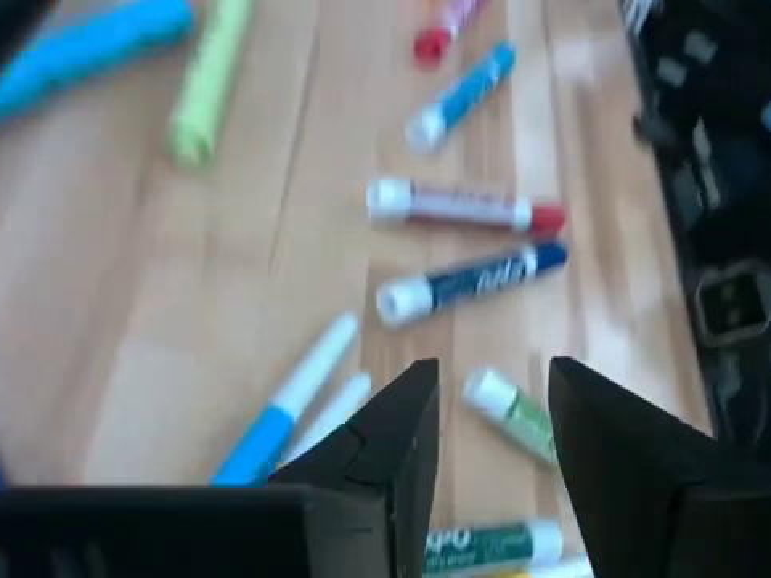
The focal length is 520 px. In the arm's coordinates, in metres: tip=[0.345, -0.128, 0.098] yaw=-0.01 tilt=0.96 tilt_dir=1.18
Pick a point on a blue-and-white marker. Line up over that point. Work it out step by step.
Blue-and-white marker: at (413, 296)
Where the gripper would land: (338, 474)
Offset right in the picture: about 0.020 m
Offset up in the picture: about 0.073 m
Picture right, in the arm's axes = (cos(yaw), sin(yaw)) = (cos(-0.01), sin(-0.01)) = (1.000, -0.010)
Picture up, in the arm's axes = (-sin(yaw), cos(yaw)) = (0.010, 1.000)
Move = offset right * picture right + offset up * picture up = 0.020 * (1.000, -0.010) + 0.073 * (0.010, 1.000) = (0.021, 0.073) m
Target = tip + move = (0.345, -0.128) + (0.021, 0.073) = (0.366, -0.055) m
Length of the move = sqrt(0.021^2 + 0.073^2) = 0.076 m
Lined up before the move (within 0.02 m)? 0.076 >= 0.02, so no
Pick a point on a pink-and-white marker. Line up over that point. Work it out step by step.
Pink-and-white marker: at (403, 199)
Where the gripper would land: (338, 474)
Offset right in the picture: about 0.013 m
Offset up in the picture: about 0.123 m
Picture right, in the arm's axes = (cos(yaw), sin(yaw)) = (cos(-0.01), sin(-0.01)) = (1.000, -0.010)
Picture up, in the arm's axes = (-sin(yaw), cos(yaw)) = (0.010, 1.000)
Move = offset right * picture right + offset up * picture up = 0.013 * (1.000, -0.010) + 0.123 * (0.010, 1.000) = (0.014, 0.123) m
Target = tip + move = (0.345, -0.128) + (0.014, 0.123) = (0.359, -0.005) m
Length of the move = sqrt(0.014^2 + 0.123^2) = 0.124 m
Lined up before the move (within 0.02 m)? 0.124 >= 0.02, so no
